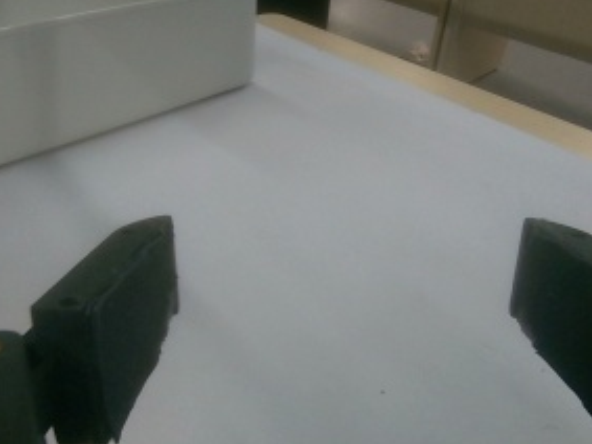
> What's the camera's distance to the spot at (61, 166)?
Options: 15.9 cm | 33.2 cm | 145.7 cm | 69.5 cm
33.2 cm
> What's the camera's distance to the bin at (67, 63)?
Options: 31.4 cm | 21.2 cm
31.4 cm
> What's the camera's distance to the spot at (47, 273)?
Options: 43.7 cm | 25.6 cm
25.6 cm
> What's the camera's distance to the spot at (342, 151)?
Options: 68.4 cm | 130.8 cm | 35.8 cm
35.8 cm
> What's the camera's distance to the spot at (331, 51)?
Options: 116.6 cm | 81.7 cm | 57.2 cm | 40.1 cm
57.2 cm
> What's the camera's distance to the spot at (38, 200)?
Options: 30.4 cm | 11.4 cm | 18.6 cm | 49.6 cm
30.4 cm
